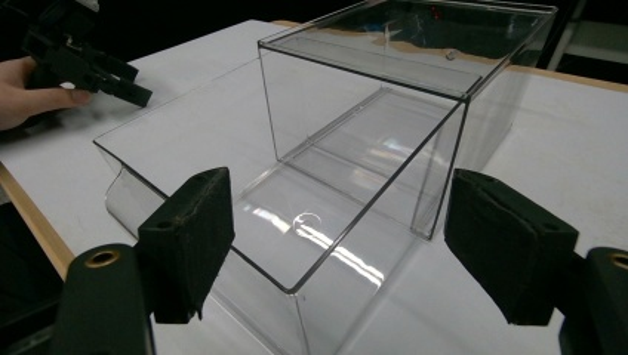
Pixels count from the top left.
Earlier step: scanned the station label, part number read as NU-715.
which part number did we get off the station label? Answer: NU-715
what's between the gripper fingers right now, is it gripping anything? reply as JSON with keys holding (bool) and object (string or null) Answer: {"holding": false, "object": null}
Which lies at the greater depth: point (310, 219) or point (590, 58)? Answer: point (590, 58)
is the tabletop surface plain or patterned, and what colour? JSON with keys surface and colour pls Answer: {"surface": "plain", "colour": "white"}
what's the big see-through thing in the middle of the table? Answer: clear plastic box with an open drawer
Compare point (590, 298) with the empty drawer near (295, 228): which one is closer to the camera? Answer: point (590, 298)
